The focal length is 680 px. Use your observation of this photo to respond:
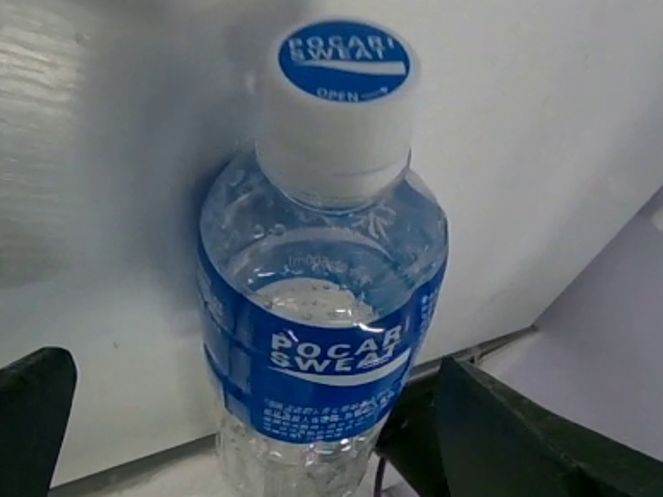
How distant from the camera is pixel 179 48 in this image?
0.450 ft

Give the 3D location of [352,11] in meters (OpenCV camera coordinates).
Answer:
(0.005, -0.057, 0.168)

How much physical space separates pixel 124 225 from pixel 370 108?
0.072 meters

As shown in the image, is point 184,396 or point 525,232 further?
point 525,232

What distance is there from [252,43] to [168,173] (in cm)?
3.6

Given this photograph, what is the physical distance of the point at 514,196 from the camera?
0.366 metres

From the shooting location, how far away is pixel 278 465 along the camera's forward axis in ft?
0.697

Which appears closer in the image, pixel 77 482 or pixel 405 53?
pixel 405 53

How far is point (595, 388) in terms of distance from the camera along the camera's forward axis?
0.735 metres

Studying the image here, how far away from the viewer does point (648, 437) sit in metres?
0.710

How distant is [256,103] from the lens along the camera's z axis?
6.53 inches

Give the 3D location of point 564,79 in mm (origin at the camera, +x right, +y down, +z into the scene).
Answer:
(98, -71, 298)

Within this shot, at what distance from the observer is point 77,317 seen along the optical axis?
6.82 inches

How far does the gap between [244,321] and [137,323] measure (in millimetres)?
54

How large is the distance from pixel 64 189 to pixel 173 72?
0.111 feet

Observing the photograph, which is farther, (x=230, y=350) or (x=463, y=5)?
(x=463, y=5)

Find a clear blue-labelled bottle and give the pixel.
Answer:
(321, 321)

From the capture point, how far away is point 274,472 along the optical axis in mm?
217
